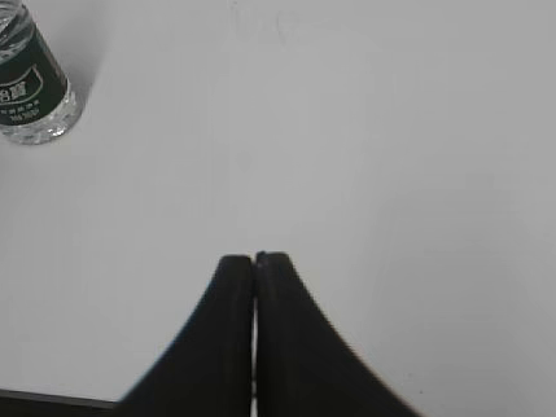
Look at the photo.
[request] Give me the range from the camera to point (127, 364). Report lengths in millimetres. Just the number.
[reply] 349
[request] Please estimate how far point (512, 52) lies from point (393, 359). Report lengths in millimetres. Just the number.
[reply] 238
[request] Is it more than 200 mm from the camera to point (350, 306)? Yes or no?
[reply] yes
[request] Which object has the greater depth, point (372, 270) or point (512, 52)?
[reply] point (512, 52)
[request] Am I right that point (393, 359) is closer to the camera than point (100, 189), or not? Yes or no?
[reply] yes
